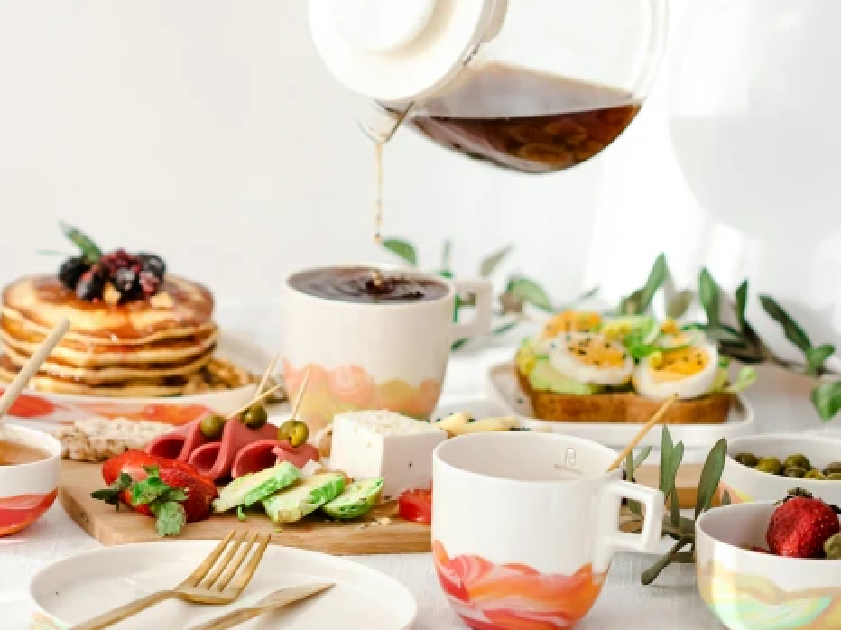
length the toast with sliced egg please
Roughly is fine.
Along its longest axis, the toast with sliced egg measures 6 inches.
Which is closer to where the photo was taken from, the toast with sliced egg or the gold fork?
When the toast with sliced egg and the gold fork are compared by distance to the camera, the closer is the gold fork.
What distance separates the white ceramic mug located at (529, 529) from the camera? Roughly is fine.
Relative to the camera, the white ceramic mug located at (529, 529) sits at a depth of 43 inches.
